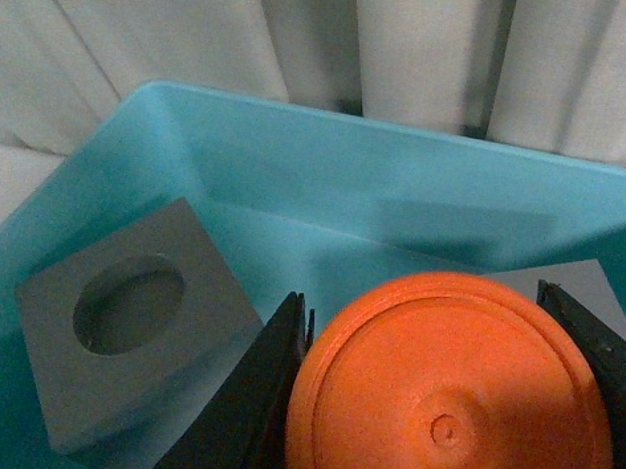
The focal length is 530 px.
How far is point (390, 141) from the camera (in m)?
0.274
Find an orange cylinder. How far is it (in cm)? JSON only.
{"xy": [450, 390], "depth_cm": 7.7}
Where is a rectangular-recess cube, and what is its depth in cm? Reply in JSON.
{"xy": [589, 289], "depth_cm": 22.2}
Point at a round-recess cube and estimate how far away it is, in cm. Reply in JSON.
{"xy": [131, 327], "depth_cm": 23.5}
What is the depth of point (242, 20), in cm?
26.1
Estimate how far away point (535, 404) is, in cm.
7.6
